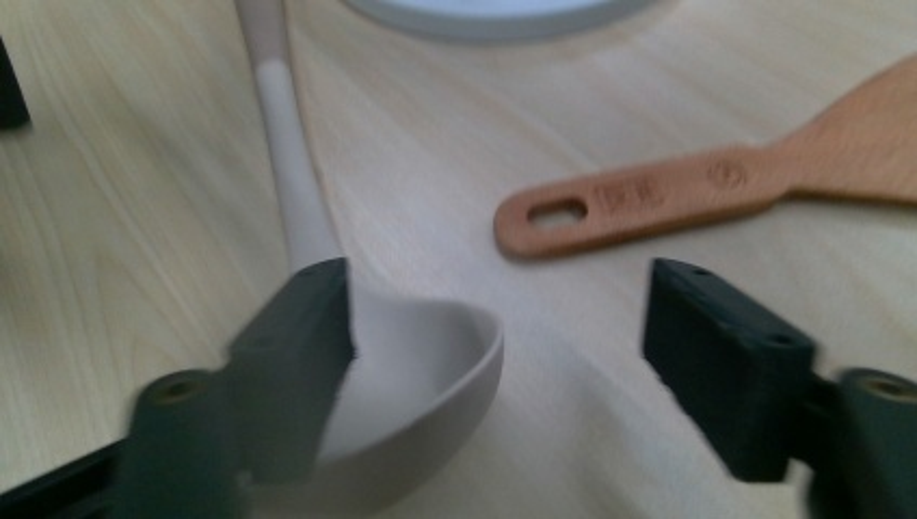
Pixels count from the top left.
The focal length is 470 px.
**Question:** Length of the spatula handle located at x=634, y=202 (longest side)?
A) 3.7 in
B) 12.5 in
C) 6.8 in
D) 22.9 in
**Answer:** A)

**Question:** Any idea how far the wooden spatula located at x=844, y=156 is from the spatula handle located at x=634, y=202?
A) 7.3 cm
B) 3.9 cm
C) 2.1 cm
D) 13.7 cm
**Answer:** A)

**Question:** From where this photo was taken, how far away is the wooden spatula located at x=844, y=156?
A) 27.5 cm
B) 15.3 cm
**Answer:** B)

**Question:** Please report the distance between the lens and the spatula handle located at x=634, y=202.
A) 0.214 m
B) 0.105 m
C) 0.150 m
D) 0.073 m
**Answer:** C)

